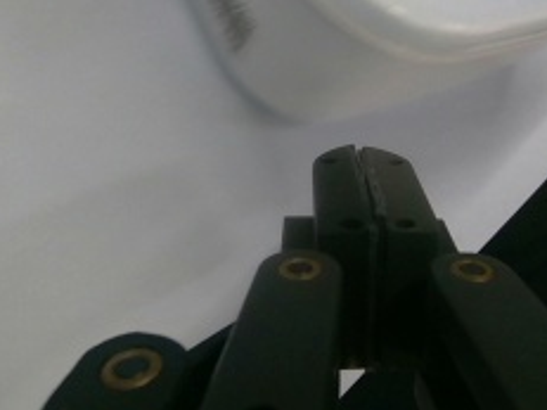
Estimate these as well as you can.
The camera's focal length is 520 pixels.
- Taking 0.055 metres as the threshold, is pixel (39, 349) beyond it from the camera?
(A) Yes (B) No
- (A)
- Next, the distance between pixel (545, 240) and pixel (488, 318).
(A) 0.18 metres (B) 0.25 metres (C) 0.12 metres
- (B)
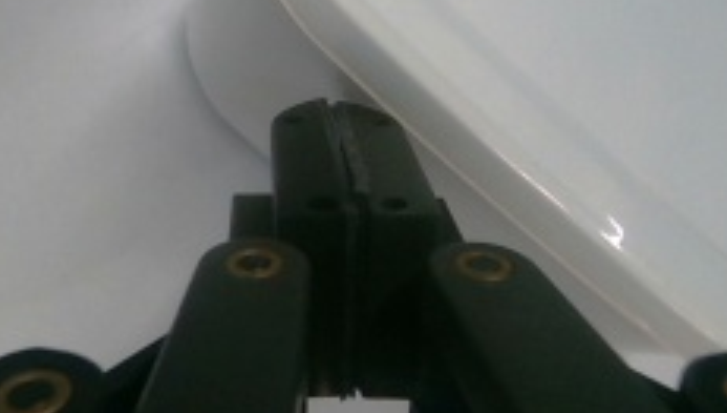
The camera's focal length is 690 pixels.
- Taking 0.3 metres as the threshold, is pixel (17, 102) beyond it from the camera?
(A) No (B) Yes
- (A)
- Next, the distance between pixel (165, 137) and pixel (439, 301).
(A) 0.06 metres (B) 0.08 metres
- (B)
